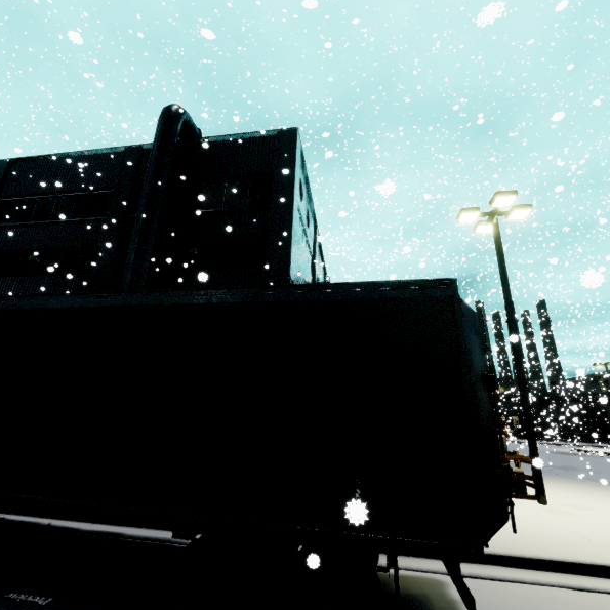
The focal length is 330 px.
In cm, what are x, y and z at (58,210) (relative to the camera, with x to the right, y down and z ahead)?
(-1248, -481, 1640)

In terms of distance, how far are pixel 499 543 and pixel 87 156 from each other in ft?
73.6

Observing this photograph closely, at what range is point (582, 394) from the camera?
3159 inches

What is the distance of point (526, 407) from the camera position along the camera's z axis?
1035 centimetres

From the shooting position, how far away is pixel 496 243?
482 inches

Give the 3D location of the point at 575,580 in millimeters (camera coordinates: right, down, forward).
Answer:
(4262, 4340, 5219)

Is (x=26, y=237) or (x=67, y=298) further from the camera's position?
(x=26, y=237)

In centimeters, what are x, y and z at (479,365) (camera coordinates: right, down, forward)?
(223, 77, 425)

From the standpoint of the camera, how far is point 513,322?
36.9 feet

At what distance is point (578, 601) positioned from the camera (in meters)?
4.75

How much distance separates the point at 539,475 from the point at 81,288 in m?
18.5

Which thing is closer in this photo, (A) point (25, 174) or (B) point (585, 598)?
(B) point (585, 598)

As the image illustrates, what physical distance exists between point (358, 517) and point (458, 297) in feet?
8.44

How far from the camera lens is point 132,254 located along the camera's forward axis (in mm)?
12306

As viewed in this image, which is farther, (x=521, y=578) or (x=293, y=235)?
(x=293, y=235)

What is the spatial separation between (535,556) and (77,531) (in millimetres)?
8459

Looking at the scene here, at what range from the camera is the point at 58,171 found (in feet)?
56.2

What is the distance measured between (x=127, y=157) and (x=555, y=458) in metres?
37.6

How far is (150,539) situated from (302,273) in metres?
13.4

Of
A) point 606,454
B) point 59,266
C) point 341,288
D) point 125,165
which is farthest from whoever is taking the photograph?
point 606,454

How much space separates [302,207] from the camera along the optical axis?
18.1 meters

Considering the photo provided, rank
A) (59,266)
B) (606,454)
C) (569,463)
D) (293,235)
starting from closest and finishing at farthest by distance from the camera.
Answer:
(293,235) → (59,266) → (569,463) → (606,454)

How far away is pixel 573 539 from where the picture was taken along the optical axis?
21.6 feet
